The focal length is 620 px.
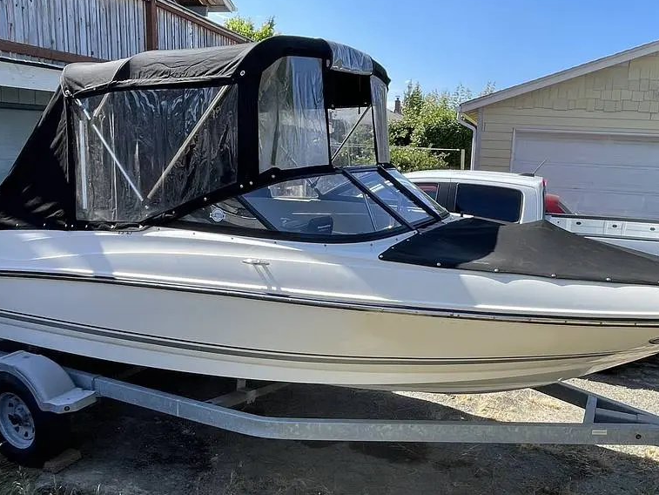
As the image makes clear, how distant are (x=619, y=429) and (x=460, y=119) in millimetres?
10326

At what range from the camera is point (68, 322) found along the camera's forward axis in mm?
4060

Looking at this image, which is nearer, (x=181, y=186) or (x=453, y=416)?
(x=181, y=186)

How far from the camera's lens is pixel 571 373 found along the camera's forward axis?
3.31 m

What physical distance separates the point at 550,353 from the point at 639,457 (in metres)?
1.69

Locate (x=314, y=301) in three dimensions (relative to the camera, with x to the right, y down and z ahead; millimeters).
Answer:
(-75, 282, 3231)

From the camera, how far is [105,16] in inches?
299

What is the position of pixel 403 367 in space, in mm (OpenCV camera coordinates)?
(396, 640, 3306)

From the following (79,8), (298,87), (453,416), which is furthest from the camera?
(79,8)

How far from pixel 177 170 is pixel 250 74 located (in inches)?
29.0

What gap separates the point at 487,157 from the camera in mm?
11696

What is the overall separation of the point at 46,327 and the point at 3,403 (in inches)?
22.2

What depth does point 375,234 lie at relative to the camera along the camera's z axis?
3557 millimetres

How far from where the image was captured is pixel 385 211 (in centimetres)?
385

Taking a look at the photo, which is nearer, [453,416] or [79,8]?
[453,416]

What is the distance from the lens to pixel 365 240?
3.46 m

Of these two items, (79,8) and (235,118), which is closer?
(235,118)

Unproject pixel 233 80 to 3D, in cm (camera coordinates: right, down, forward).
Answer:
(-52, -92, 349)

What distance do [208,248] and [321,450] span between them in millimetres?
1724

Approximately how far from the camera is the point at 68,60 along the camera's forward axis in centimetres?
726

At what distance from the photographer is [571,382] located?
562 cm

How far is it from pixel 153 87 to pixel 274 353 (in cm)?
174

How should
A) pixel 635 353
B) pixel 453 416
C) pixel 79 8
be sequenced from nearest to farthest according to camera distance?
1. pixel 635 353
2. pixel 453 416
3. pixel 79 8
